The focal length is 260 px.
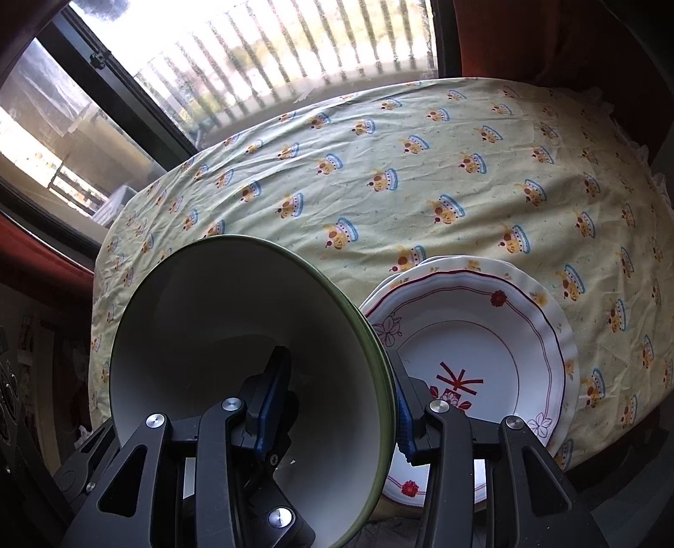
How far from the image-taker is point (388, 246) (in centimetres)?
25.1

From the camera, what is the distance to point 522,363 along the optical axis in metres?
0.154

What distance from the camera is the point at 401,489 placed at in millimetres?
126

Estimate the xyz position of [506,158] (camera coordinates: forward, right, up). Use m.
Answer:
(0.255, 0.212, 0.149)

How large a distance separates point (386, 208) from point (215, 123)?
0.603 meters

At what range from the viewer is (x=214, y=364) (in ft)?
0.393

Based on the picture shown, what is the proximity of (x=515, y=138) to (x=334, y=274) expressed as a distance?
1.036 feet

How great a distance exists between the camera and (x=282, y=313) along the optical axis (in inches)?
4.17

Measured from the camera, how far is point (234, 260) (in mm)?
94

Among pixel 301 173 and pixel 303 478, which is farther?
pixel 301 173

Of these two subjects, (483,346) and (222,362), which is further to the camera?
(483,346)

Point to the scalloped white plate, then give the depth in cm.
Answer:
(485, 338), 17.3 cm

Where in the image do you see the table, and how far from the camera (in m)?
(379, 190), 0.282 m

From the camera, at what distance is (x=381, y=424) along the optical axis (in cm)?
6.1

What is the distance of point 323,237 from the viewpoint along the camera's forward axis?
275 mm

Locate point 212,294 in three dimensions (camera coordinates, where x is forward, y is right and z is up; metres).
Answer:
(0.106, -0.055, -0.008)

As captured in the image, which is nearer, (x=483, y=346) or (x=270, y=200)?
(x=483, y=346)

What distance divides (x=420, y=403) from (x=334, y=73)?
2.277 feet

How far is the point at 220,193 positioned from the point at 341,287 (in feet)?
0.832
